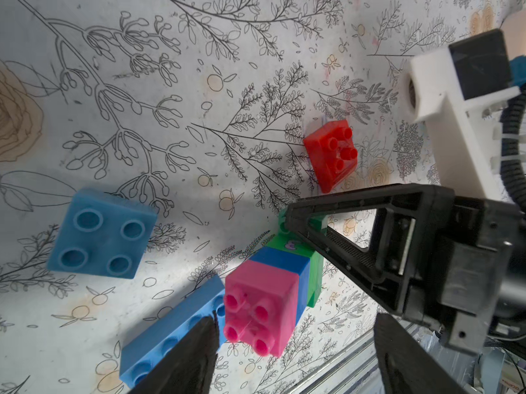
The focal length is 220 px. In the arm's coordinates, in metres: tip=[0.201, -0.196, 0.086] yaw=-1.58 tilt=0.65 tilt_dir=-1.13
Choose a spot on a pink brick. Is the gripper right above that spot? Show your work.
Pink brick: pixel (261, 307)
Where the gripper would land: (284, 314)
Gap right in the image ≈ -0.007 m
Gap up in the image ≈ 0.001 m
Image right, in the arm's axes = (cos(yaw), sin(yaw)) = (cos(-1.58), sin(-1.58)) = (-0.009, -1.000)
Image up, in the arm's axes = (-sin(yaw), cos(yaw)) = (1.000, -0.009)
Move = gap right · image right + gap up · image up = -0.007 · (-0.009, -1.000) + 0.001 · (1.000, -0.009) = (0.001, 0.007) m
Target = tip + move = (0.201, -0.196) + (0.001, 0.007) = (0.202, -0.189) m
Distance to move = √(0.001² + 0.007²) = 0.007 m
Lined up (within 0.02 m)? 0.007 < 0.02, so yes
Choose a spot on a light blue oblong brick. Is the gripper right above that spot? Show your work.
Light blue oblong brick: pixel (174, 334)
Where the gripper would land: (284, 314)
Gap right in the image ≈ -0.041 m
Gap up in the image ≈ -0.026 m
Image right, in the arm's axes = (cos(yaw), sin(yaw)) = (cos(-1.58), sin(-1.58)) = (-0.009, -1.000)
Image up, in the arm's axes = (-sin(yaw), cos(yaw)) = (1.000, -0.009)
Move = gap right · image right + gap up · image up = -0.041 · (-0.009, -1.000) + (-0.026) · (1.000, -0.009) = (-0.026, 0.041) m
Target = tip + move = (0.201, -0.196) + (-0.026, 0.041) = (0.175, -0.155) m
Distance to move = √((-0.026)² + 0.041²) = 0.049 m
Lined up (within 0.02 m)? 0.049 ≥ 0.02, so no
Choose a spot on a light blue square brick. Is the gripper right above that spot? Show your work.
Light blue square brick: pixel (102, 235)
Where the gripper would land: (284, 314)
Gap right in the image ≈ -0.064 m
Gap up in the image ≈ 0.033 m
Image right, in the arm's axes = (cos(yaw), sin(yaw)) = (cos(-1.58), sin(-1.58)) = (-0.009, -1.000)
Image up, in the arm's axes = (-sin(yaw), cos(yaw)) = (1.000, -0.009)
Move = gap right · image right + gap up · image up = -0.064 · (-0.009, -1.000) + 0.033 · (1.000, -0.009) = (0.034, 0.064) m
Target = tip + move = (0.201, -0.196) + (0.034, 0.064) = (0.235, -0.132) m
Distance to move = √(0.034² + 0.064²) = 0.072 m
Lined up (within 0.02 m)? 0.072 ≥ 0.02, so no
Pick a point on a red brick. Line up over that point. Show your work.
Red brick: pixel (332, 153)
Where the gripper would land: (284, 314)
Gap right in the image ≈ 0.074 m
Gap up in the image ≈ 0.066 m
Image right, in the arm's axes = (cos(yaw), sin(yaw)) = (cos(-1.58), sin(-1.58)) = (-0.009, -1.000)
Image up, in the arm's axes = (-sin(yaw), cos(yaw)) = (1.000, -0.009)
Move = gap right · image right + gap up · image up = 0.074 · (-0.009, -1.000) + 0.066 · (1.000, -0.009) = (0.065, -0.075) m
Target = tip + move = (0.201, -0.196) + (0.065, -0.075) = (0.266, -0.271) m
Distance to move = √(0.065² + (-0.075)²) = 0.099 m
Lined up already (within 0.02 m)? 0.099 ≥ 0.02, so no
